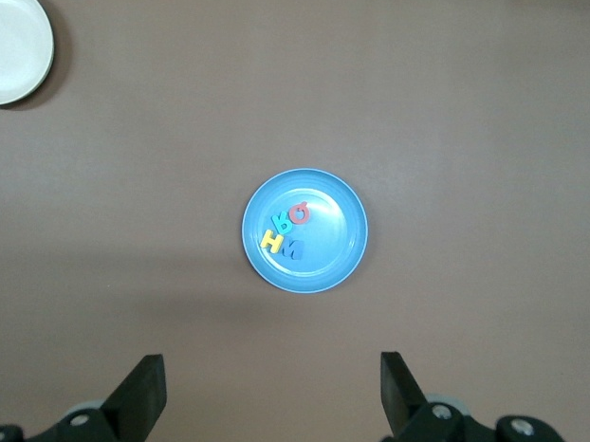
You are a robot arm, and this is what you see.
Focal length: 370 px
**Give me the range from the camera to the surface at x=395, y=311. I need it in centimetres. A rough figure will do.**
Depth: 60 centimetres.

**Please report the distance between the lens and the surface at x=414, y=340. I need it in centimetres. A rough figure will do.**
60 centimetres from the camera.

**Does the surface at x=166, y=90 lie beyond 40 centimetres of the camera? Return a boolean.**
True

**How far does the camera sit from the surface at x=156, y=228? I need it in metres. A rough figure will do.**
I'd estimate 0.60 metres.

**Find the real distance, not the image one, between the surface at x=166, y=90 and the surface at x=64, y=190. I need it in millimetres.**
It's about 236 millimetres.

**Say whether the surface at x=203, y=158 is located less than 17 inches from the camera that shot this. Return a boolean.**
False

